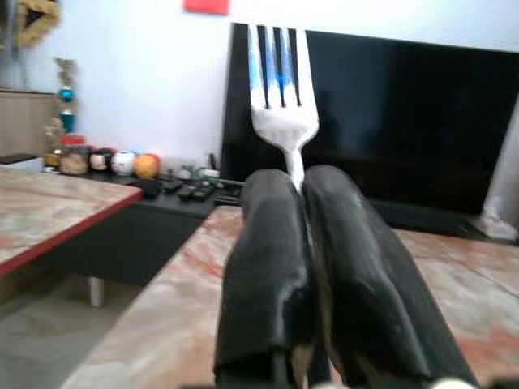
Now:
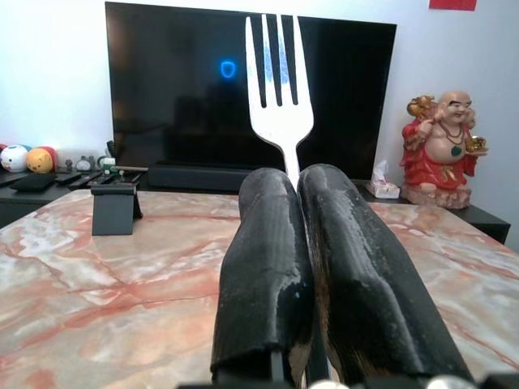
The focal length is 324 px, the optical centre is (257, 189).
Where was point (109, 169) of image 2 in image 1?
[207, 180]
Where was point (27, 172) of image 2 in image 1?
[133, 177]
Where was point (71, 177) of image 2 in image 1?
[177, 186]
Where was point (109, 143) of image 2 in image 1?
[211, 155]
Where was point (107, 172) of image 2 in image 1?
[206, 183]
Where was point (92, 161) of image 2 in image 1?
[192, 171]
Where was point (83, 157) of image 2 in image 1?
[183, 166]
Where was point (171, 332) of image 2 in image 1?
hidden
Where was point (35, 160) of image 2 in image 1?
[142, 165]
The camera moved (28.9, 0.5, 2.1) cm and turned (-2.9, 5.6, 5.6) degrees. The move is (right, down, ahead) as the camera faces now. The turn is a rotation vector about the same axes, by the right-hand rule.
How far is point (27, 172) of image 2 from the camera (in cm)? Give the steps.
Match in image 1: (133, 177)
Lens distortion: small
Corrected for the turn = (133, 177) rotated by (2.9, -5.6, -5.6) degrees = (93, 174)
Parallax in x = 93 - 27 = 66 px
Pixels from centre = 93 - 257 = -164 px
Depth = (focal length * move right - pixels from centre * move ahead) / parallax = (324 * 28.9 - (-164) * 2.1) / 66 = (9363.6 - (-344.4)) / 66 = 9708 / 66 = 147.1 cm
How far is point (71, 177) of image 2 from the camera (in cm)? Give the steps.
Match in image 1: (177, 186)
Lens distortion: small
Corrected for the turn = (177, 186) rotated by (2.9, -5.6, -5.6) degrees = (142, 179)
Parallax in x = 142 - 71 = 71 px
Pixels from centre = 142 - 257 = -115 px
Depth = (focal length * move right - pixels from centre * move ahead) / parallax = (324 * 28.9 - (-115) * 2.1) / 71 = (9363.6 - (-241.5)) / 71 = 9605.1 / 71 = 135.3 cm
